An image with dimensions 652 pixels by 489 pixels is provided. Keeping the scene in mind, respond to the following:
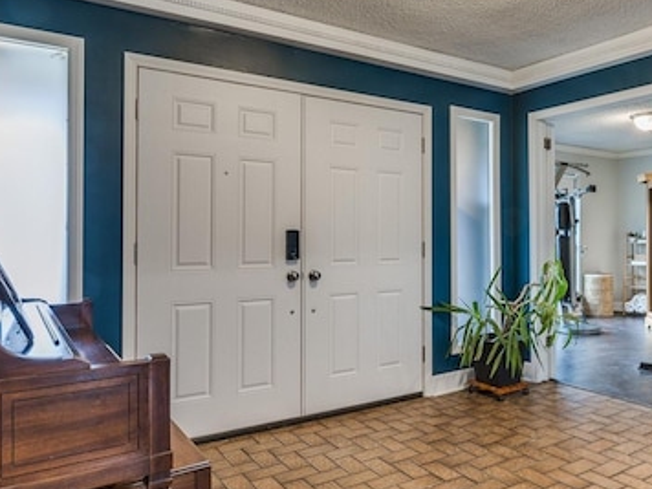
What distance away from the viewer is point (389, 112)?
3993 mm

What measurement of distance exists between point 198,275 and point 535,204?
267 centimetres

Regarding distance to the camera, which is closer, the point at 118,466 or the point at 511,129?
the point at 118,466

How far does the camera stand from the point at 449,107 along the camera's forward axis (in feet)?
14.0

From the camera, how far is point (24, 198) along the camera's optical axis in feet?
10.0

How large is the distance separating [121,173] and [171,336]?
0.93 metres

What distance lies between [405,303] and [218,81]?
6.44ft

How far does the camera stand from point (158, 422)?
5.26ft

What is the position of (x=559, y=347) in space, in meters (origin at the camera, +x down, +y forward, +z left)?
(1.07, 5.52, -2.45)

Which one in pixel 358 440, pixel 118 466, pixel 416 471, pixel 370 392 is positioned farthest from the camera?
pixel 370 392

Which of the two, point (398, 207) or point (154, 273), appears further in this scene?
point (398, 207)

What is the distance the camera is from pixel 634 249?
789 centimetres

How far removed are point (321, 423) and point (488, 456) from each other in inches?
45.1

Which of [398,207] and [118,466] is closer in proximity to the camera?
[118,466]

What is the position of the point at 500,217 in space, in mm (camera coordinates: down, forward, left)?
(-229, 4451, -1465)

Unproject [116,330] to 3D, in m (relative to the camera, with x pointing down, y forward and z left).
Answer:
(0.45, 3.18, 1.08)

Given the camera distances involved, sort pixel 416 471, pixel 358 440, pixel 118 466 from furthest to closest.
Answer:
pixel 358 440 > pixel 416 471 > pixel 118 466

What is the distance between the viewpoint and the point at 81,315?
248 cm

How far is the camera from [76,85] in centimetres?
309

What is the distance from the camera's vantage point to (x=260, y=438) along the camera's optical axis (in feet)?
11.3

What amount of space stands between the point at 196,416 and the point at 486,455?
166 centimetres

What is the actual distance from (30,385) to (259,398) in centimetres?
223

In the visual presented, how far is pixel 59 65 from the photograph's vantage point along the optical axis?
314 centimetres
